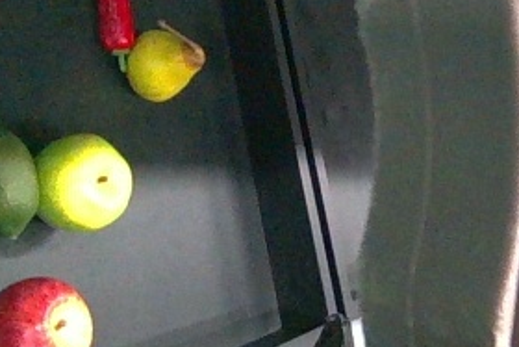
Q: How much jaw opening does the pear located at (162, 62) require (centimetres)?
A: Just about 6.5 centimetres.
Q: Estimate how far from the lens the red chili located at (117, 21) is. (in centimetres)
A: Maybe 71.9 centimetres.
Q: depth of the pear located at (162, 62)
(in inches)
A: I'd say 28.7 inches.
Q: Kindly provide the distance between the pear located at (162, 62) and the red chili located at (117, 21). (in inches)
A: Around 2.3 inches.
